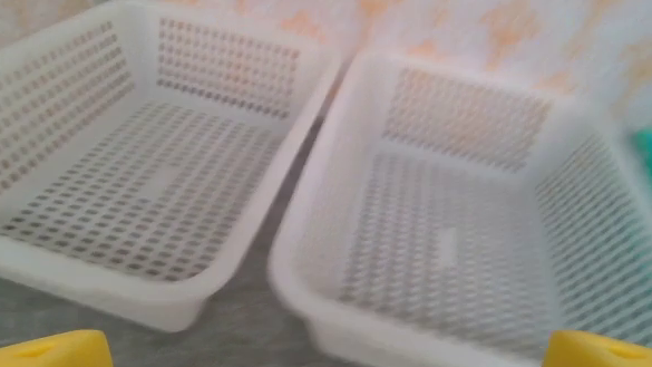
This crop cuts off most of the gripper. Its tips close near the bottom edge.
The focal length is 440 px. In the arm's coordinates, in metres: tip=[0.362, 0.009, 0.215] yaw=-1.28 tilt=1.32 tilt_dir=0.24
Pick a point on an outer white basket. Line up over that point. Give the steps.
Outer white basket: pixel (138, 131)
Spot straight below the gripper: below the image
Offset right in the image ≈ -0.171 m
Offset up in the image ≈ 0.348 m
Image right, in the arm's axes = (cos(yaw), sin(yaw)) = (cos(-1.28), sin(-1.28)) = (0.287, -0.958)
Image up, in the arm's axes = (-sin(yaw), cos(yaw)) = (0.958, 0.287)
Move = offset right × image right + offset up × image up = -0.171 × (0.287, -0.958) + 0.348 × (0.958, 0.287) = (0.284, 0.264) m
Goal = tip + move = (0.362, 0.009) + (0.284, 0.264) = (0.646, 0.273) m
Distance to move = √(0.284² + 0.264²) = 0.388 m
Lined up before the move (within 0.02 m)? 0.388 ≥ 0.02, so no
